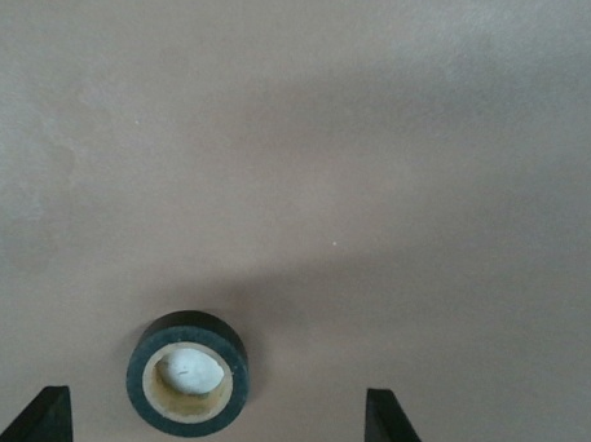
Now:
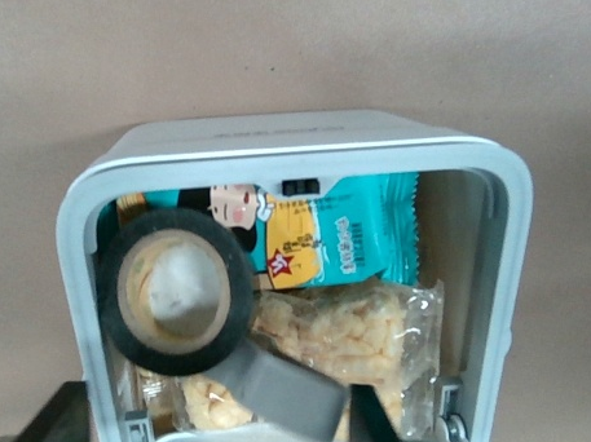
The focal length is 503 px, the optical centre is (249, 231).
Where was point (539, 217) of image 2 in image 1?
out of view
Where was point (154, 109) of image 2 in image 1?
out of view
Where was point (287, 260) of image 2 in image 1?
out of view
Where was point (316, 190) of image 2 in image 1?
out of view
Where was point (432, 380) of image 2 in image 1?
out of view
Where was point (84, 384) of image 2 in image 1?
on the gripper
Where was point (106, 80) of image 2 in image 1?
out of view
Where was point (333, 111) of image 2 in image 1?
out of view
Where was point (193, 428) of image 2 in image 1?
out of view
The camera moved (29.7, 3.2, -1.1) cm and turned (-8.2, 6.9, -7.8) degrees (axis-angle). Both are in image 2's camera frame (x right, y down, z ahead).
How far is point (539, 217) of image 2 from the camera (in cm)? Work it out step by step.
In image 1: out of view, so can't triangulate
Depth by eye: about 29.6 cm
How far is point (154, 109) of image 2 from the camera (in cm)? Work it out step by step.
In image 1: out of view, so can't triangulate
Depth by eye: about 25.5 cm
